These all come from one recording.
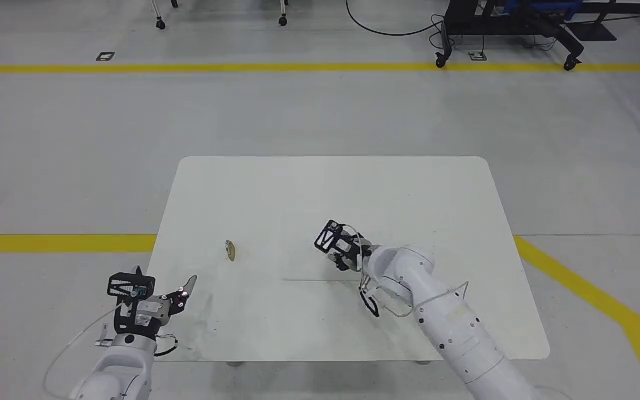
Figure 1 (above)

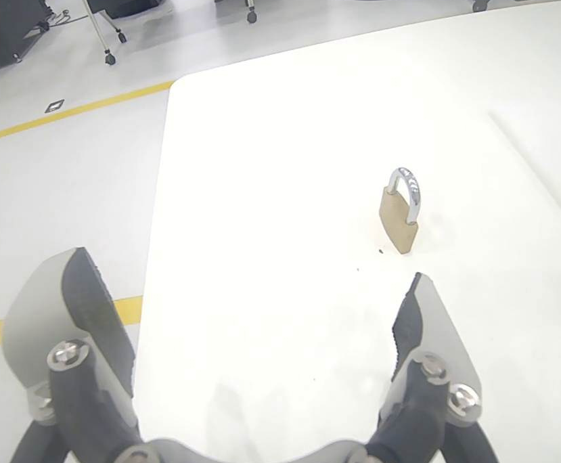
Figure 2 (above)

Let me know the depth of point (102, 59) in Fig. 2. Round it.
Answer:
95 inches
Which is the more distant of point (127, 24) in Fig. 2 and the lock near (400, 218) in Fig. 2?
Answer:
point (127, 24) in Fig. 2
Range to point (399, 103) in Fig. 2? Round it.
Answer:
15 inches
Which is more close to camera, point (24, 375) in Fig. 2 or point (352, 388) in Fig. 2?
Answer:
point (24, 375) in Fig. 2
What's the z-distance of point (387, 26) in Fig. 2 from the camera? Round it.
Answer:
79 inches
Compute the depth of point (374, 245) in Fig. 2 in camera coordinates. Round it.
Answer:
11 inches
